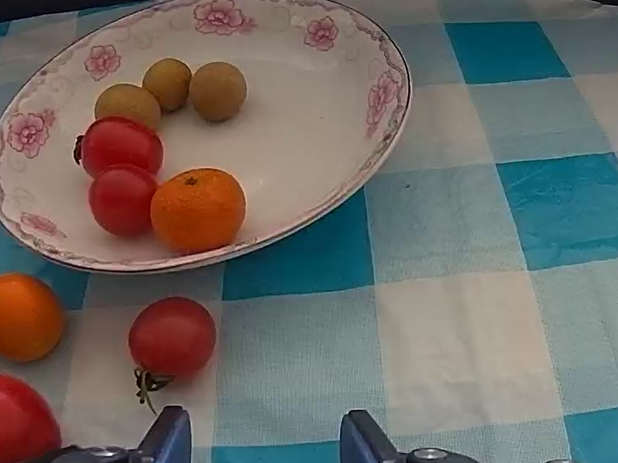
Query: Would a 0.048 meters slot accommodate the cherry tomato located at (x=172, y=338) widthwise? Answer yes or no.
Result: yes
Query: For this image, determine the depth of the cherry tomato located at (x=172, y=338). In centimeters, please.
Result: 19.4 centimeters
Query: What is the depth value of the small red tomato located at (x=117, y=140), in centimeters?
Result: 23.8 centimeters
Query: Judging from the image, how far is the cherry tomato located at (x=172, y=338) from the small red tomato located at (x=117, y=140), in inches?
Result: 3.6 inches
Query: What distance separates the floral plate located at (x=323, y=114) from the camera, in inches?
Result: 10.3 inches
